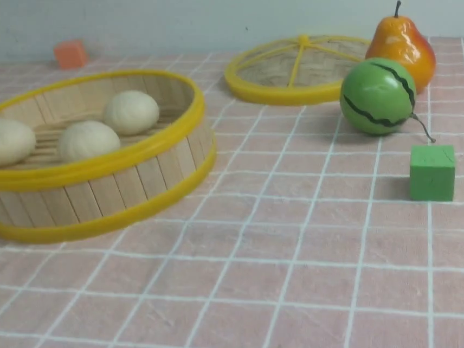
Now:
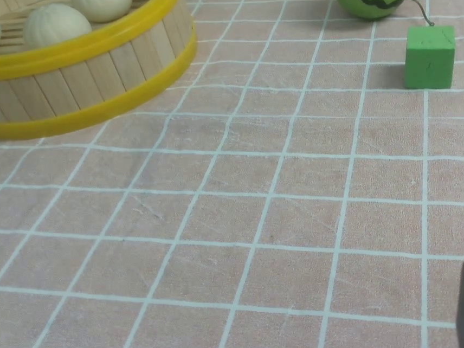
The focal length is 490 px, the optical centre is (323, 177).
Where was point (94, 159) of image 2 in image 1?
[111, 264]
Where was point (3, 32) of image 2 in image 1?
[37, 143]
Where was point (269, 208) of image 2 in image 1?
[278, 317]
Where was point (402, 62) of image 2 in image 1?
[406, 174]
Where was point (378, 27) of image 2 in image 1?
[384, 142]
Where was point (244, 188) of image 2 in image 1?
[254, 296]
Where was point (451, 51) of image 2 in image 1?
[451, 168]
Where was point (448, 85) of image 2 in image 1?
[450, 198]
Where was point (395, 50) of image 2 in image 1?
[400, 163]
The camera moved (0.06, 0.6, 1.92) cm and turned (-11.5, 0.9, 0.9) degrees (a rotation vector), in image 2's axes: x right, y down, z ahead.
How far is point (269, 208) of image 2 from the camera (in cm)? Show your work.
Match in image 1: (278, 317)
Lens distortion: small
Without the rotation = (278, 317) rotated by (11.5, -0.9, -0.9) degrees = (273, 216)
Disparity in y = 216 - 208 = 8 px, too small to triangulate
Estimated depth ≈ 30.7 cm
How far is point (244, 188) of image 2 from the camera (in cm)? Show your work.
Match in image 1: (254, 296)
Lens distortion: small
Without the rotation = (254, 296) rotated by (11.5, -0.9, -0.9) degrees = (249, 197)
Disparity in y = 197 - 188 = 9 px, too small to triangulate
Estimated depth ≈ 32.2 cm
